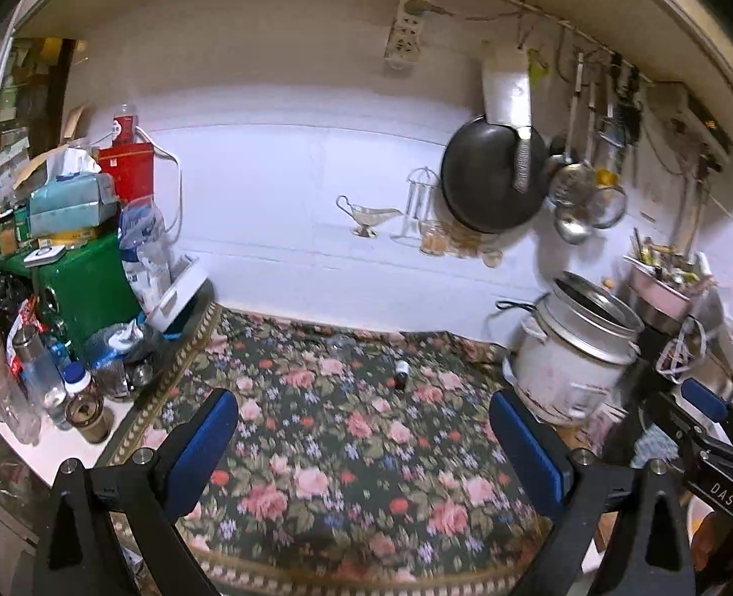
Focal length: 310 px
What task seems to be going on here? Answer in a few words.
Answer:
Handling small items on a table
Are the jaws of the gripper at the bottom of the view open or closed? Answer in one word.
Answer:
Open
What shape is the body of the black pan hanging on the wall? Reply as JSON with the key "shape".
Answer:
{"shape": "round"}
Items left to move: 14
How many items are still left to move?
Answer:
There are 14 items left to move.
Using depth, how far is the spot at pixel (401, 375) from the floral cloth at pixel (343, 463)?
Answer:
227 millimetres
